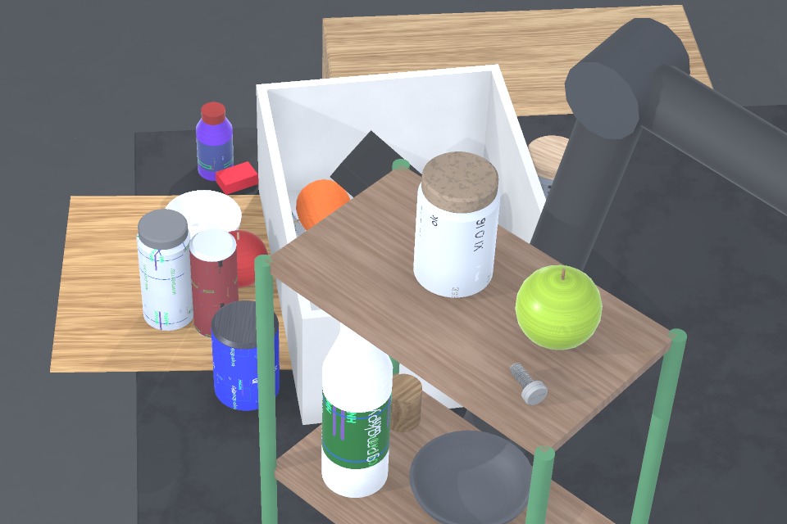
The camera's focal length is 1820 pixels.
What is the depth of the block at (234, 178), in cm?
233.3
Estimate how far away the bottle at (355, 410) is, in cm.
157.9
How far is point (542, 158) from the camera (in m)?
2.171
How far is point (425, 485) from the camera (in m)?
1.628
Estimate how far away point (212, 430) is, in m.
2.032
